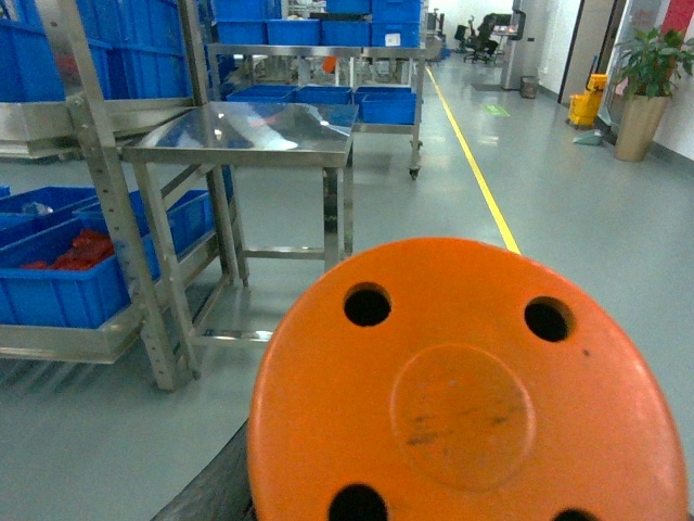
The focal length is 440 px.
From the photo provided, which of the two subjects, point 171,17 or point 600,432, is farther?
point 171,17

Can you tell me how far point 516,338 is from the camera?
7.6 cm

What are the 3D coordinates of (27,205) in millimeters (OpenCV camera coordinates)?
(-1302, -258, 1721)

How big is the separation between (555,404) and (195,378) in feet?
5.063

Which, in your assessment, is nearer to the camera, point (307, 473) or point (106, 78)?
point (307, 473)

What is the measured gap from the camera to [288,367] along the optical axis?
0.074 meters

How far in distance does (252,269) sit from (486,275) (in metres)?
2.063

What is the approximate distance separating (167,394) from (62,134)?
845 millimetres

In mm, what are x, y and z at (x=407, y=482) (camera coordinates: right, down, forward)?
(8, 31, 64)

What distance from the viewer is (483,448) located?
0.066m

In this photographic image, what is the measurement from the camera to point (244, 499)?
0.073 m

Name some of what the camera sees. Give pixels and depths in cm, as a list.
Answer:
- orange cap (465, 391): 7.0 cm

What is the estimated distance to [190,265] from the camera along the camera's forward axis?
5.228ft

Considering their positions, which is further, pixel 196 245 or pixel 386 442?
pixel 196 245

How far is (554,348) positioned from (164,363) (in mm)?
1418

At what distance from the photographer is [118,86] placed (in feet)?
4.096

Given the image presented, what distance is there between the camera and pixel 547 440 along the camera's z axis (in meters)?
0.066

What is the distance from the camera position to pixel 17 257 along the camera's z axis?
1242 mm
